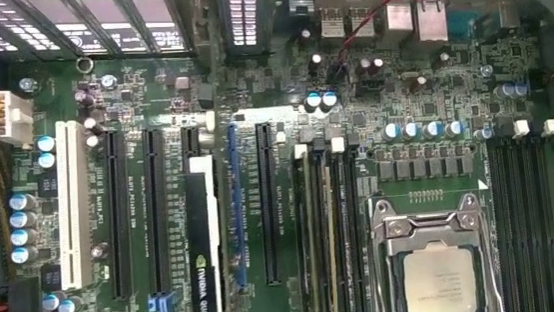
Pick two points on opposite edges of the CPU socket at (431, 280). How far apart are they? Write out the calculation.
Physical size ~ 7.7 cm
Edge pixels: (372, 283), (495, 277)
Size in the image = sqrt((495 - 372)**2 + (283 - 277)**2) = 123 px
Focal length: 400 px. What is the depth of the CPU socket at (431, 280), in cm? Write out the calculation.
Distance from the camera = focal length * physical size / size in the image = 400 * 7.7 / 123 = 25.0 cm
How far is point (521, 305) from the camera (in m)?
0.241
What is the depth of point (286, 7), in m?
0.217
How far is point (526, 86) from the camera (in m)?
0.246
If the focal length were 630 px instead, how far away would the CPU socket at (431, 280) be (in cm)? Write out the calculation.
Distance from the camera = focal length * physical size / size in the image = 630 * 7.7 / 123 = 39.4 cm
